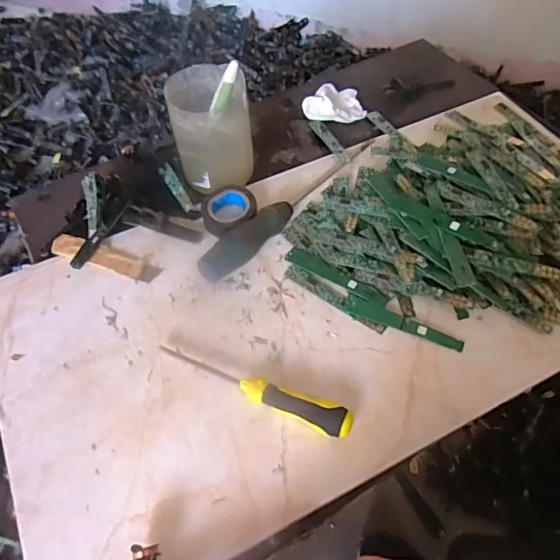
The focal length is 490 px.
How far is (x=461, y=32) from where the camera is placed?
1.13m

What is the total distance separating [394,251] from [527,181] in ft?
0.46

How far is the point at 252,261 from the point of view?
0.44m

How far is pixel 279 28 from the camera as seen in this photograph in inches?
49.15

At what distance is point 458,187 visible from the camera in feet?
1.47

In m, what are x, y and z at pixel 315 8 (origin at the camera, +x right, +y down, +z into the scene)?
(0.087, -0.660, 1.201)

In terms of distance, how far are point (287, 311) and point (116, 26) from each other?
1197 millimetres

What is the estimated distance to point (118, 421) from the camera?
360 mm

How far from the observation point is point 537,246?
0.41 metres

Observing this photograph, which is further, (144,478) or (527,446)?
(527,446)

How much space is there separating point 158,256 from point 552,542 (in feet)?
2.12

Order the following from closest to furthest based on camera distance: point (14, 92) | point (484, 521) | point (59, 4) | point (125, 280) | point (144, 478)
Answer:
point (144, 478) < point (125, 280) < point (484, 521) < point (14, 92) < point (59, 4)

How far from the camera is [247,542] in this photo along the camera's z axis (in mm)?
317

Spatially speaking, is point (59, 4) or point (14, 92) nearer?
point (14, 92)

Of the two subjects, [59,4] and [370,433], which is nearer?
[370,433]

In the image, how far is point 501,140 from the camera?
1.643ft

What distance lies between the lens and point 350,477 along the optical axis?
13.45 inches

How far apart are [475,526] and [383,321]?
0.47 metres

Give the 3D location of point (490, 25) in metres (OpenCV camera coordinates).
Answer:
(0.466, -0.563, 1.093)

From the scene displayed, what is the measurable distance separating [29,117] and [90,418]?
41.68 inches

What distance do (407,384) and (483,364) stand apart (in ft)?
0.21

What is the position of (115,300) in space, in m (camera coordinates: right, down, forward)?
(-0.139, 0.017, 0.418)

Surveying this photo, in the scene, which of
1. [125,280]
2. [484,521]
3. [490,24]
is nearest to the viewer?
[125,280]
